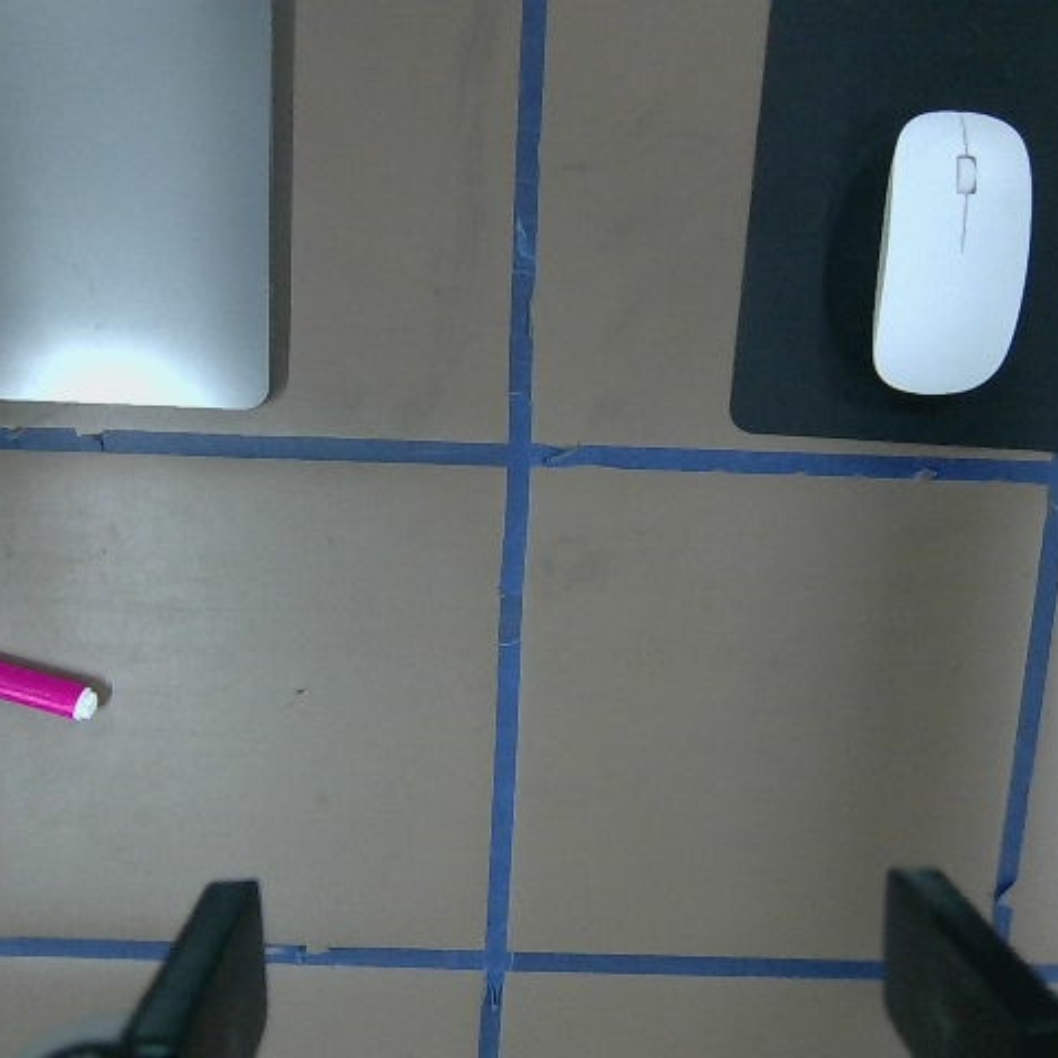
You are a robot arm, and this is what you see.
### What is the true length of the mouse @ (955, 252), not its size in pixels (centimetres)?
About 11.3 cm.

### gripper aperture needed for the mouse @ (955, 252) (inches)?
About 2.4 in.

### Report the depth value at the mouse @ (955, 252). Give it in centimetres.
About 40.9 cm.

